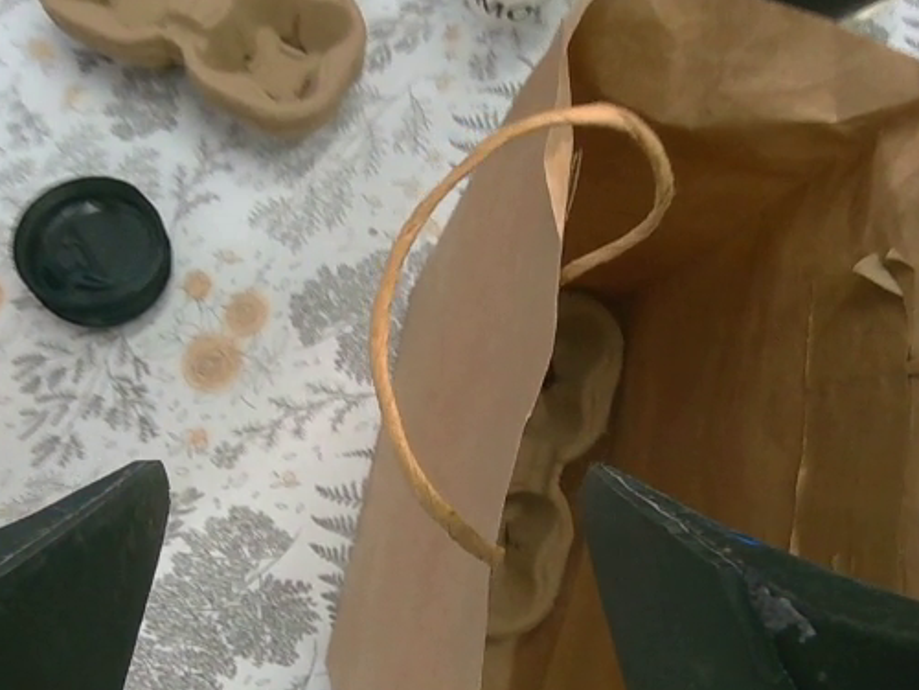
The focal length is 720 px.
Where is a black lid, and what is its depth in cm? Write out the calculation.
Pixel: (90, 240)
Edges: (40, 196), (149, 306)
Apparent span = √((149 - 40)² + (306 - 196)²) = 155 px
Real span ≈ 9.6 cm
Distance = focal length × real span / apparent span = 720 × 9.6 / 155 = 44.6 cm
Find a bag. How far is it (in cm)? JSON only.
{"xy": [776, 313], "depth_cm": 27.1}
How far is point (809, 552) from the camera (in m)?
0.23
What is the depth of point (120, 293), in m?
0.45
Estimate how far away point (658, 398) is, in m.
0.36
